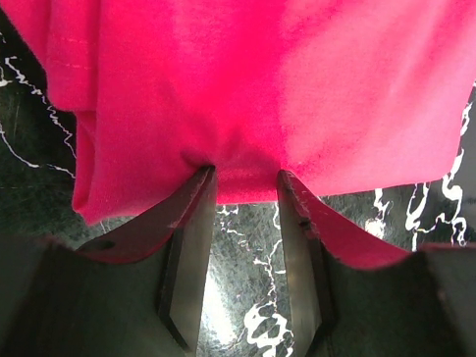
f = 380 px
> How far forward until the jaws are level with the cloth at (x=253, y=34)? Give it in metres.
Approximately 0.029 metres.
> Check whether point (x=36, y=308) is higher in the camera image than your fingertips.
No.
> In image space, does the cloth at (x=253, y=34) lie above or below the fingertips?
Above.
